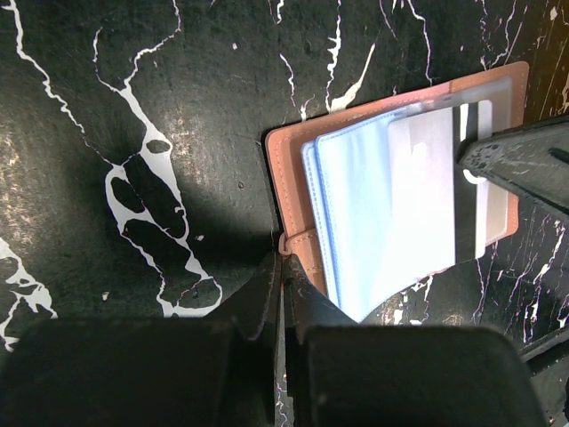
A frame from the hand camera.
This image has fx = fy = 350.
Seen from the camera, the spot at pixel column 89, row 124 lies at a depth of 107 mm.
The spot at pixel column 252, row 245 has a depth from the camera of 146 mm.
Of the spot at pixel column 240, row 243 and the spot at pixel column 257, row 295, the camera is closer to the spot at pixel column 257, row 295.
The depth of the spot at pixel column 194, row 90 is 118 mm.
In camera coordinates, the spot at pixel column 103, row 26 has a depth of 101 mm.
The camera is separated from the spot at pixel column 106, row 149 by 111 mm.
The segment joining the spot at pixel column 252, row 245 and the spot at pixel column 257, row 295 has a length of 52 mm.
